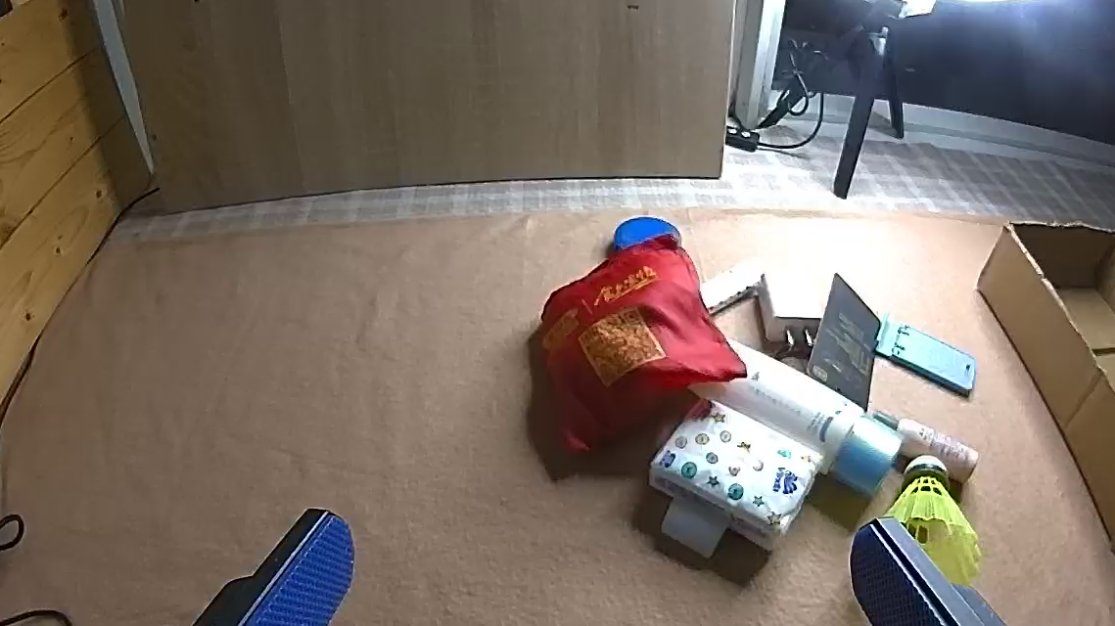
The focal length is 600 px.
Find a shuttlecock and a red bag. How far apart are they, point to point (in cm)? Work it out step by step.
Shuttlecock: pixel (923, 503), depth ~ 25.2 cm
Red bag: pixel (629, 335), depth ~ 31.3 cm
Offset across the image ~ 16.1 cm
Depth offset = 31.3 - 25.2 = 6.1 cm
Distance = sqrt(offset across the image**2 + depth offset**2) = sqrt(16.1**2 + 6.1**2) = 17.2 cm
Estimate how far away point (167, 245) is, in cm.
45.4
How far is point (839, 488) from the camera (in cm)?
30.6
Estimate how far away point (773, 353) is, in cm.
37.5
